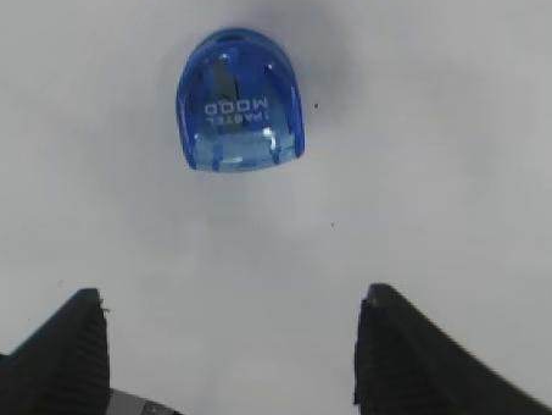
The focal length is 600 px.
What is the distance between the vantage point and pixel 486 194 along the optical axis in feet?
0.670

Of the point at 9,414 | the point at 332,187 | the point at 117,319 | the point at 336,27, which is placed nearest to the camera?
the point at 9,414

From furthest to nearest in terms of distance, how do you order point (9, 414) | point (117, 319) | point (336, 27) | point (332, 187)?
point (117, 319)
point (332, 187)
point (336, 27)
point (9, 414)

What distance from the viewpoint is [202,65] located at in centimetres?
16.4

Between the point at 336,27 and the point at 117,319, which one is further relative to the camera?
the point at 117,319

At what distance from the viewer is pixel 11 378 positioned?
0.083 meters

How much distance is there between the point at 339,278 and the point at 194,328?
58mm

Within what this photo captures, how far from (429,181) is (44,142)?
0.417ft

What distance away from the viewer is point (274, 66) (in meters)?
0.165

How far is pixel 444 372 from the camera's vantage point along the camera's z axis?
0.287 feet

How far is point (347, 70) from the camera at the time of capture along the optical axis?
0.183m

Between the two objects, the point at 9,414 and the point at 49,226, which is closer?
the point at 9,414

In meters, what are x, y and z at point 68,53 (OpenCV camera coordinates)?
(-0.063, -0.047, 0.178)

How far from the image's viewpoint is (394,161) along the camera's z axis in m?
0.198

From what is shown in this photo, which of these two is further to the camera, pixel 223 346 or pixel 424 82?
pixel 223 346

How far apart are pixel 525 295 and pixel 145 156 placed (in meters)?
0.143

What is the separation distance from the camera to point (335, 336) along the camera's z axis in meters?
0.230

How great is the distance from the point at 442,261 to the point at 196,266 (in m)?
0.087

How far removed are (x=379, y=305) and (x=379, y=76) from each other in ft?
0.317

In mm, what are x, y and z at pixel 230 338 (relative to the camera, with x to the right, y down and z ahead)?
(-17, 50, 230)

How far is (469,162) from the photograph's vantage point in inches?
7.82

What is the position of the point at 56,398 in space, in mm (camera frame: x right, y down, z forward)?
(-32, 28, 87)

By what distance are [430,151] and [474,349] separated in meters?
0.084
